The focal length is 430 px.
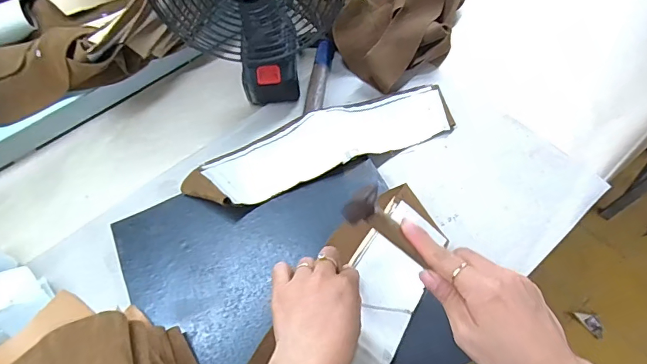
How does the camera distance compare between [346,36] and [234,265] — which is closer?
[234,265]

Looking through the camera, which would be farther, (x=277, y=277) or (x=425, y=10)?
(x=425, y=10)

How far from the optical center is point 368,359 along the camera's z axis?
15.18 inches

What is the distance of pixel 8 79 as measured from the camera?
56.3 centimetres

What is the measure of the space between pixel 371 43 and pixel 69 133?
17.29 inches

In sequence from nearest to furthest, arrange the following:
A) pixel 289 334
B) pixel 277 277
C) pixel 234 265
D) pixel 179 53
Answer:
pixel 289 334, pixel 277 277, pixel 234 265, pixel 179 53

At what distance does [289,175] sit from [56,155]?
33.0cm

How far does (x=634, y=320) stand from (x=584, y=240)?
22.1 cm

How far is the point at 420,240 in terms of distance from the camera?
343mm

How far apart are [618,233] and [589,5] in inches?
27.82

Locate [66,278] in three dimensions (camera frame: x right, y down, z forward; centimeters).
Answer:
(-29.0, 10.9, 48.9)

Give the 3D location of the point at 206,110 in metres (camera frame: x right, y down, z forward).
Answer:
(-0.169, -0.103, 0.625)

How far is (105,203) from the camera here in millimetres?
557

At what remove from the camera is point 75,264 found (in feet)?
1.624

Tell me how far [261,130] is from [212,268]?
20.3 centimetres

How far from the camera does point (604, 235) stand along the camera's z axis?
1179 mm

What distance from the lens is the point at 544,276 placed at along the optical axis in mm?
1138

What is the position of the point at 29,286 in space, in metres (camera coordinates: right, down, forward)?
(-0.302, 0.108, 0.447)

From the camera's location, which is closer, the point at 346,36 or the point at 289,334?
the point at 289,334

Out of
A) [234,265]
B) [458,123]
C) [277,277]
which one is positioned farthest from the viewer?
[458,123]

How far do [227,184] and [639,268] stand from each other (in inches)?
45.98

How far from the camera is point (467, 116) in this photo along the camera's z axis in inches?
22.52

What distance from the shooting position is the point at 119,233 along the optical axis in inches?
19.33
